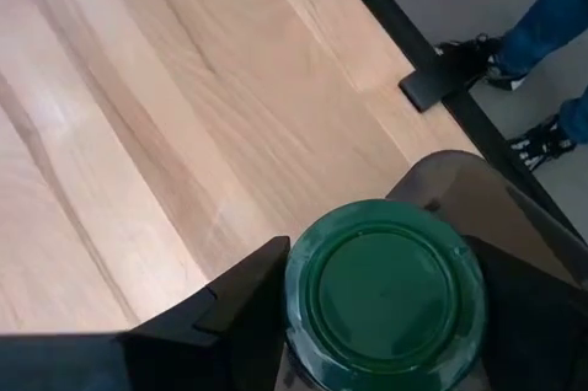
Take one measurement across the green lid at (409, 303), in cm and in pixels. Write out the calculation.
Actual size ≈ 4.1 cm
Edges: (286, 303), (485, 303)
Size in the image = 485 - 286 = 199 px
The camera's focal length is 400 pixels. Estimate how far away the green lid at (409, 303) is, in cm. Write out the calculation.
Distance from the camera = focal length · actual size / size in the image = 400 · 4.1 / 199 = 8.2 cm
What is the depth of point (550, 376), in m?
0.065
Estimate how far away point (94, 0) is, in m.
0.259
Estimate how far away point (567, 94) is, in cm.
122.0
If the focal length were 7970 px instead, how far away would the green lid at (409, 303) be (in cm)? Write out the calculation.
Distance from the camera = focal length · actual size / size in the image = 7970 · 4.1 / 199 = 164.2 cm
